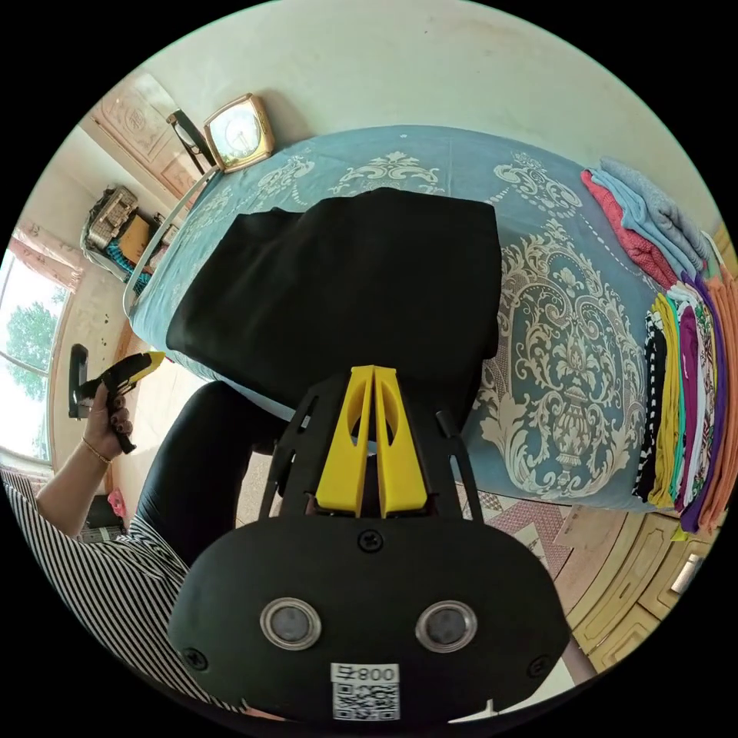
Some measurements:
(1) Pixel (417,201) or pixel (418,491): which one is farther away from the camera?
A) pixel (417,201) B) pixel (418,491)
Solution: A
(2) Who's closer to the camera, pixel (281,535) or pixel (512,473)?
A) pixel (512,473) B) pixel (281,535)
Solution: B
(3) For the log: distance between pixel (197,407) and pixel (417,201)?
A) 25.5 cm B) 47.6 cm C) 7.3 cm D) 13.6 cm
Solution: B
(4) Pixel (545,290) — depth?
A) 13.0 cm B) 24.9 cm
Solution: B
(5) Tell me: pixel (531,398) or pixel (197,407), which is nearer the camera?
A) pixel (531,398) B) pixel (197,407)
Solution: A
(6) Can you estimate how far pixel (281,535) is from pixel (545,290)?
A) 39.1 cm B) 26.2 cm
Solution: A
